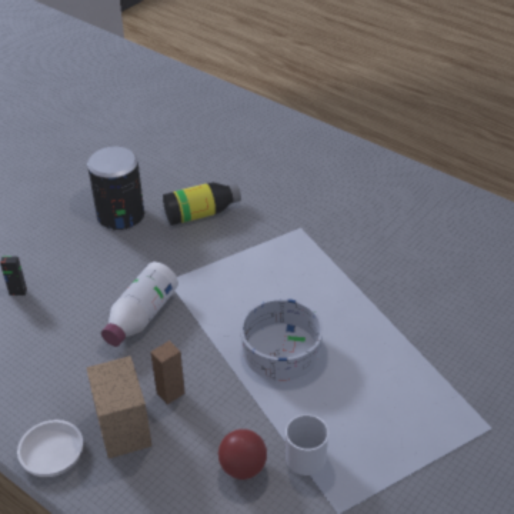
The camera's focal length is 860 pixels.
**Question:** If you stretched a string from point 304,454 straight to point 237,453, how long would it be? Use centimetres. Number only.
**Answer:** 7.6

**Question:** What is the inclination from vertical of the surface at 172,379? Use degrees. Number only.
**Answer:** 1

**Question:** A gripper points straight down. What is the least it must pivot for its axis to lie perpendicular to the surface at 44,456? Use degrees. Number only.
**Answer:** 0

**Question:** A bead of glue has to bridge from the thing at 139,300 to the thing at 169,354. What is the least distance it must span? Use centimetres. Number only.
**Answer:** 8.1

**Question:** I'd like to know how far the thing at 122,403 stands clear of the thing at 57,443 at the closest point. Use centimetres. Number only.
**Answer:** 2.3

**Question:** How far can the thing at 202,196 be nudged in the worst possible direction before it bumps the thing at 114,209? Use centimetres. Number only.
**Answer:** 3.0

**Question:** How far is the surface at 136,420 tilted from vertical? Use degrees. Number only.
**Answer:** 0

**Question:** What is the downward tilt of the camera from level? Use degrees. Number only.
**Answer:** 43

